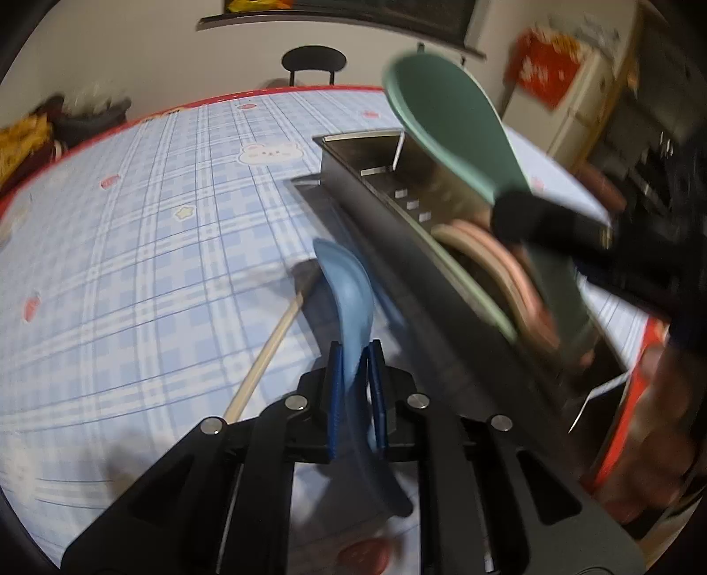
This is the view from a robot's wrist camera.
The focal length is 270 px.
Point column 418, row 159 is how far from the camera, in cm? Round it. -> 22 centimeters
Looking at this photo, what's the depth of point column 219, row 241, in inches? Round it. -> 6 inches
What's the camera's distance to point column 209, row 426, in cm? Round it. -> 6 centimeters
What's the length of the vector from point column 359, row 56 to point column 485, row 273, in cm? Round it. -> 131 centimeters
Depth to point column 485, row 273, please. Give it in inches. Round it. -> 7 inches
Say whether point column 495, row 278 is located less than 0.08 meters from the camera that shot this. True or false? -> False
